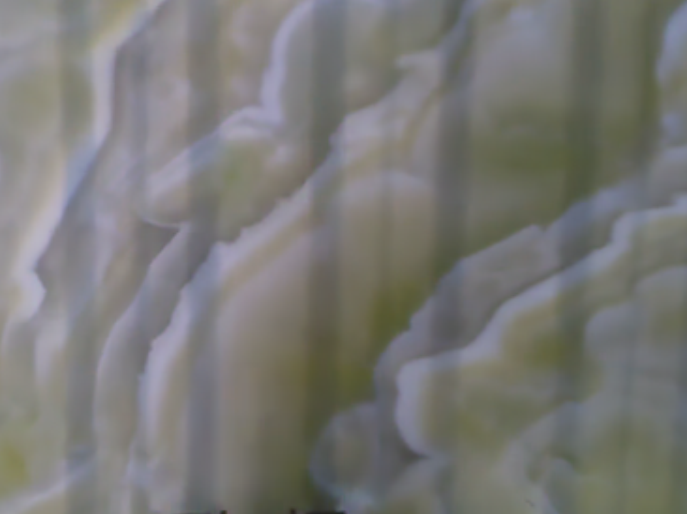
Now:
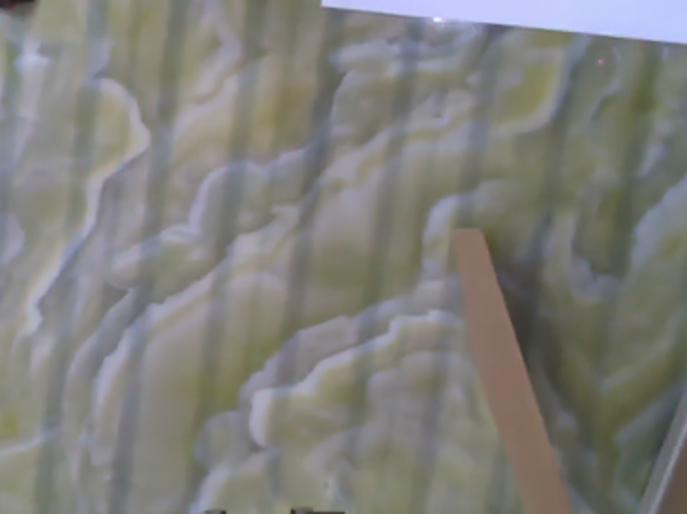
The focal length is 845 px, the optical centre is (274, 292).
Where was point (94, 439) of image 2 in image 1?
[151, 473]
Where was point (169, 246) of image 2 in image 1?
[236, 146]
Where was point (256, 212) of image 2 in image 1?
[371, 71]
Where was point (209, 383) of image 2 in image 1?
[324, 361]
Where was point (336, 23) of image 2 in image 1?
out of view
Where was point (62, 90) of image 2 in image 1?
out of view
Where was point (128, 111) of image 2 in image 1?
out of view
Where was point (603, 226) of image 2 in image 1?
out of view
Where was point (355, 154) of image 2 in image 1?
out of view
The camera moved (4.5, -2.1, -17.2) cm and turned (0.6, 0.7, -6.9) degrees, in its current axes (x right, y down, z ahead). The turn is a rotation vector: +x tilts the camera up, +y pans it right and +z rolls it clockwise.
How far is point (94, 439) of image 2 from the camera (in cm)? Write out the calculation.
Same point in image 1: (151, 473)
Lens distortion: small
Without the rotation = (151, 473) rotated by (-0.6, -0.7, 6.9) degrees = (119, 466)
Disparity in y = 466 − 439 = 27 px
Pixels from centre = 466 − 292 = 174 px
Depth = (focal length × move down − pixels from centre × move ahead) / disparity = (845 × (-2.1) − 174 × (-17.2)) / 27 = (-1774.5 − (-2992.8)) / 27 = 1218.3 / 27 = 45.1 cm
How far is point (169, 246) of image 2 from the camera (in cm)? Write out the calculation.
Same point in image 1: (236, 146)
Lens distortion: small
Without the rotation = (236, 146) rotated by (-0.6, -0.7, 6.9) degrees = (243, 151)
Disparity in y = 151 − 246 = -95 px
Pixels from centre = 151 − 292 = -141 px
Depth = (focal length × move down − pixels from centre × move ahead) / disparity = (845 × (-2.1) − (-141) × (-17.2)) / (-95) = (-1774.5 − 2425.2) / (-95) = -4199.7 / (-95) = 44.2 cm
